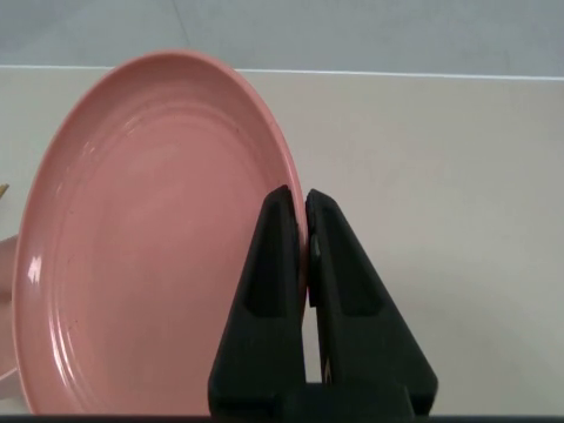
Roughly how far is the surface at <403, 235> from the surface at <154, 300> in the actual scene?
In the real scene, the surface at <403, 235> and the surface at <154, 300> are separated by 24.9 centimetres, point to point.
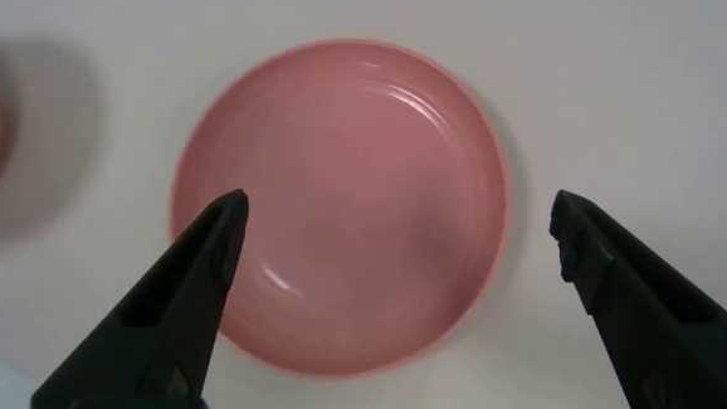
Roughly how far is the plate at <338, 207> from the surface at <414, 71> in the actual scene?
In the real scene, the plate at <338, 207> and the surface at <414, 71> are separated by 8.2 centimetres, point to point.
